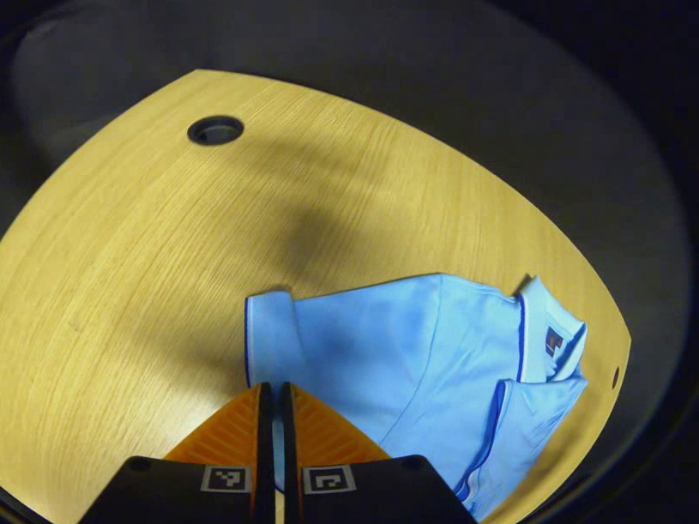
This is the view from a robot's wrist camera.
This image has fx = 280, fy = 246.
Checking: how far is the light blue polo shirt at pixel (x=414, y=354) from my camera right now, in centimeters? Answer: approx. 18.7 cm
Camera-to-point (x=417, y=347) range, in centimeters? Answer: approx. 18.9 cm
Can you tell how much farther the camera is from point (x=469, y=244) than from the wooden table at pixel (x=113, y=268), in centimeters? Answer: approx. 10.2 cm
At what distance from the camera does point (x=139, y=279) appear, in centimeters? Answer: approx. 15.4 cm
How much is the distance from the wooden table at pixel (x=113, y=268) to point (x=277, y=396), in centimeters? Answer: approx. 16.2 cm
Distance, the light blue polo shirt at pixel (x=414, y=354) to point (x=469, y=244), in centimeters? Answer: approx. 13.3 cm
